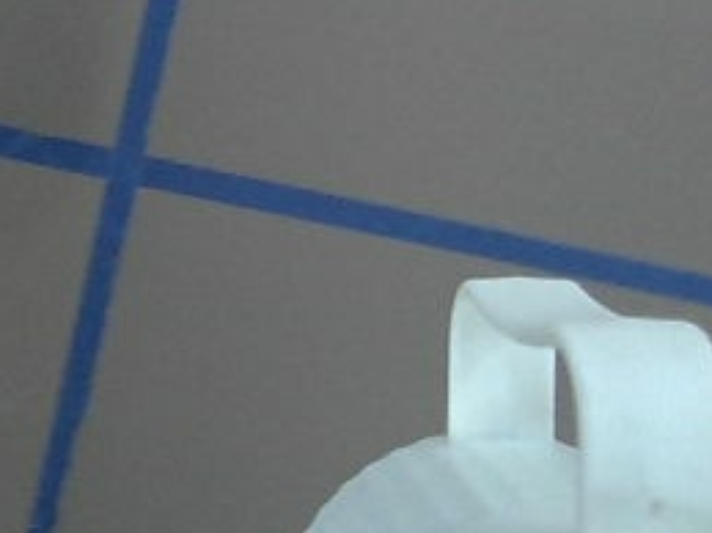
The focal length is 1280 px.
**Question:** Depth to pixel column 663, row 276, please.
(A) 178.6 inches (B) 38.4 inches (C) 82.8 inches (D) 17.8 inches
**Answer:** D

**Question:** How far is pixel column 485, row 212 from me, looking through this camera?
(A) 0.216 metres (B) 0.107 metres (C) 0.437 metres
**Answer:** C

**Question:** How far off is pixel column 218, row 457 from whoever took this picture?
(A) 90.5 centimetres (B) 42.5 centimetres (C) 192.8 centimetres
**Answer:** B

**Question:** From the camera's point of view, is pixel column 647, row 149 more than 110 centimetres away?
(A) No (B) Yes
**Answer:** A

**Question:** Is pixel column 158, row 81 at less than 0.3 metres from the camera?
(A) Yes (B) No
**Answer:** B

